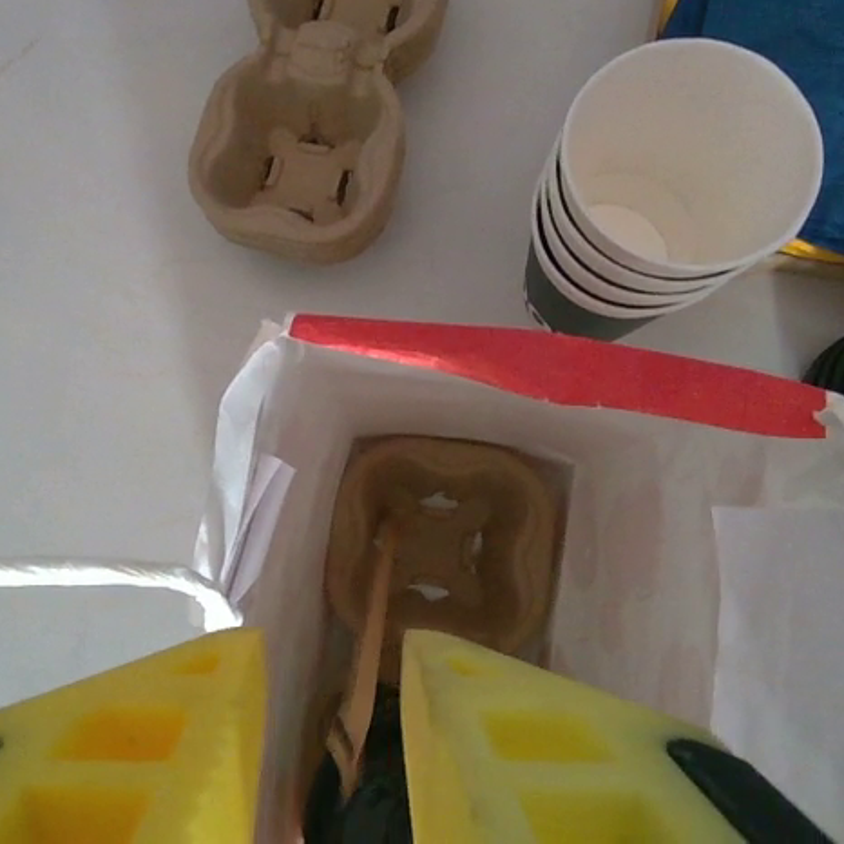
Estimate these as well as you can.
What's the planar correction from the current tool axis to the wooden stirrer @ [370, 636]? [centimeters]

Right: 1.8 centimeters / down: 17.9 centimeters

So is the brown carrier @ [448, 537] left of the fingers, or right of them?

Right

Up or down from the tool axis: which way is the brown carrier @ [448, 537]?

Down

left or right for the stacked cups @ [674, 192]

Right

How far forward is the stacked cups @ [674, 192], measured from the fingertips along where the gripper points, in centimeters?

26.1 centimeters

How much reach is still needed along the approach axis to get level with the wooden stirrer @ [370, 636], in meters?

0.188 meters

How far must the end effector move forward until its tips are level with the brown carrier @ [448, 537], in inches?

9.6 inches

